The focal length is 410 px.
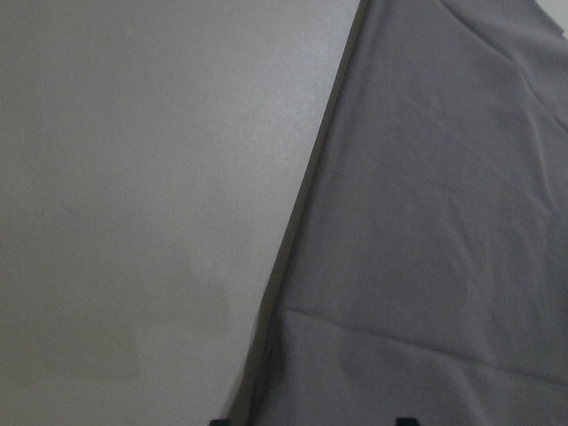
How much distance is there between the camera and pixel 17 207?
0.167 m

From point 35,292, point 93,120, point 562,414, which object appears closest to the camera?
point 35,292

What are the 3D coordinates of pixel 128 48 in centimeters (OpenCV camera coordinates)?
(-7.6, -8.1, 20.0)

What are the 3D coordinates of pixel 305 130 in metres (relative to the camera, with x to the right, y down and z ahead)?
(0.013, -0.052, 0.251)

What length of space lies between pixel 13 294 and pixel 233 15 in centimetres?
18.0

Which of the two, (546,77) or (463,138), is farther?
(546,77)

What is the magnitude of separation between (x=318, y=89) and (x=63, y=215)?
164mm

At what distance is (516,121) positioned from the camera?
38.0cm

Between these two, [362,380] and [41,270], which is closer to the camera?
[41,270]

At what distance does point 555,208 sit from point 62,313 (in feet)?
1.386

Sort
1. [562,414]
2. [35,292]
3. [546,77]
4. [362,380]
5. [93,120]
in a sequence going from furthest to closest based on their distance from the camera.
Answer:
[546,77] → [562,414] → [362,380] → [93,120] → [35,292]

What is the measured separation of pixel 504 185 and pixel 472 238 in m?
0.070

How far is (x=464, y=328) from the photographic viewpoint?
0.304 meters

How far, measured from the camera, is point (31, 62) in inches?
6.96

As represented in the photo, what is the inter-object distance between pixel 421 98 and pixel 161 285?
23.3 centimetres

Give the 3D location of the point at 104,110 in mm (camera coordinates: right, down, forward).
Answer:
(-83, -48, 190)

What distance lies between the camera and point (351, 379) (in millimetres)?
244

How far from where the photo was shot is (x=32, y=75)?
17.6 centimetres

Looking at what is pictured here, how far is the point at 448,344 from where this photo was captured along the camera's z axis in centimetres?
29.3

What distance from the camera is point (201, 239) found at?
207 mm

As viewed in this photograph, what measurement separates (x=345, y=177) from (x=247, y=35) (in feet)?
0.336

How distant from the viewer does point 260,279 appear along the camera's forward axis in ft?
0.727

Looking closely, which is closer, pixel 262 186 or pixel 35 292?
pixel 35 292
